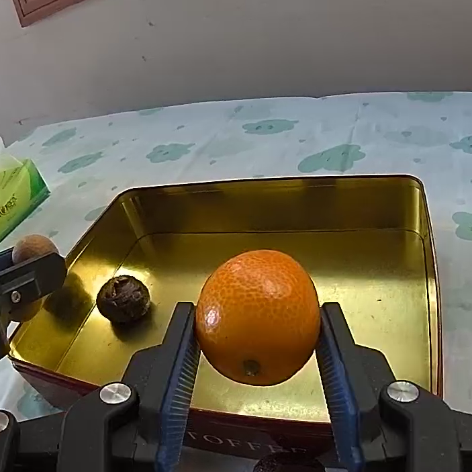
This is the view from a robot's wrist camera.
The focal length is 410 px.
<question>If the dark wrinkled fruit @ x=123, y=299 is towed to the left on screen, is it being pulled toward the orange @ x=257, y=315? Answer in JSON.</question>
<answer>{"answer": "no"}</answer>
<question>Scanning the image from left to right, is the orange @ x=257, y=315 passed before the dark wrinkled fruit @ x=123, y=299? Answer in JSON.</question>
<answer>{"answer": "no"}</answer>
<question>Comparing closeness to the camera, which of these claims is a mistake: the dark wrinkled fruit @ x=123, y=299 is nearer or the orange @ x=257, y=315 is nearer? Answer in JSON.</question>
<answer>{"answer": "the dark wrinkled fruit is nearer"}</answer>
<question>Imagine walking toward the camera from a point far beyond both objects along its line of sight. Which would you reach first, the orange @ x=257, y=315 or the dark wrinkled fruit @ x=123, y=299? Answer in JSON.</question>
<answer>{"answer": "the dark wrinkled fruit"}</answer>
